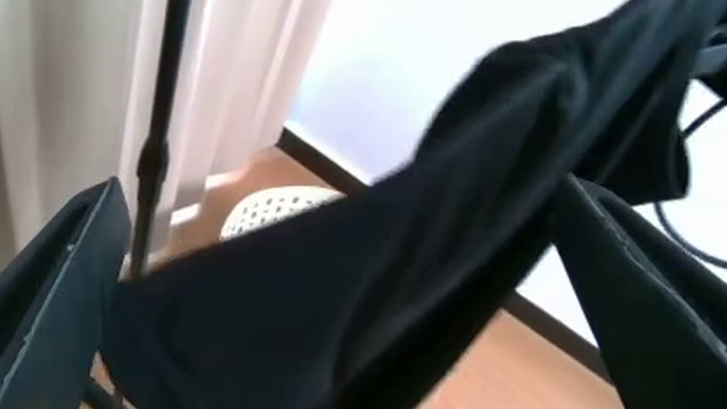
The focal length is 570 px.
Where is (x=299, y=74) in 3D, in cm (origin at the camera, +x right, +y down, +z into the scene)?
(-18.8, -37.1, 161.7)

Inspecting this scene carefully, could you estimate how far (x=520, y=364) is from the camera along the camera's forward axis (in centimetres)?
164.7

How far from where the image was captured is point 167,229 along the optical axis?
1.411 meters

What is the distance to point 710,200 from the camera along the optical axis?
54.09 inches

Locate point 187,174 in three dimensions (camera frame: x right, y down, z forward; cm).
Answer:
(-43.2, -7.4, 134.6)

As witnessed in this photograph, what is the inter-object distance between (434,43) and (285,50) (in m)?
0.379

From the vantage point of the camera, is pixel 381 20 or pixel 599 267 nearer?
pixel 599 267

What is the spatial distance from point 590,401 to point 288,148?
116.8 centimetres

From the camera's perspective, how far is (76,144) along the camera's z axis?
2.902 feet

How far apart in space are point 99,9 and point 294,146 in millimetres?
1113

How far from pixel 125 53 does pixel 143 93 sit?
118 mm

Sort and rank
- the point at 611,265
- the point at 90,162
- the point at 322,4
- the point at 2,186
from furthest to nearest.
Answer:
the point at 322,4, the point at 90,162, the point at 2,186, the point at 611,265

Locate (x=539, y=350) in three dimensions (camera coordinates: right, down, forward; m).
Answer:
(0.507, 0.426, 1.706)

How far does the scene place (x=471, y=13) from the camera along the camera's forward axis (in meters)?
1.386

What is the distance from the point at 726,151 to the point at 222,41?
3.592 feet

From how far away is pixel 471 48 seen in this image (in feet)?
4.686

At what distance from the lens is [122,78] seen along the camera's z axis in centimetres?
83.6

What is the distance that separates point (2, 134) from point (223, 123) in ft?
2.375

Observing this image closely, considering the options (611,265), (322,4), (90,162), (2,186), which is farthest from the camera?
(322,4)

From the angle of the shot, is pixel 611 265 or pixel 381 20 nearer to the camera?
pixel 611 265

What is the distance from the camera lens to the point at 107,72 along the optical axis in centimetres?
81.4

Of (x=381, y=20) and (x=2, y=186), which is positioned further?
(x=381, y=20)

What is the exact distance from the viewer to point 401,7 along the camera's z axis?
4.763 feet
